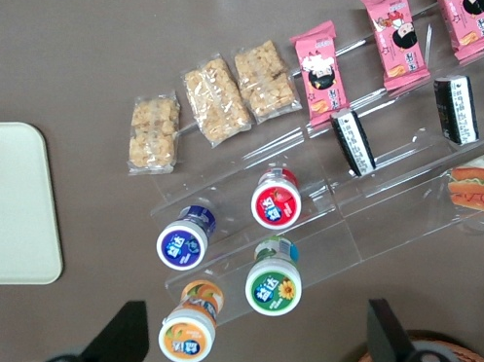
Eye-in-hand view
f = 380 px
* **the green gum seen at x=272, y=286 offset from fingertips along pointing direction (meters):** 0.20
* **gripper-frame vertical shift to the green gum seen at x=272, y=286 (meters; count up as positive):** -0.08
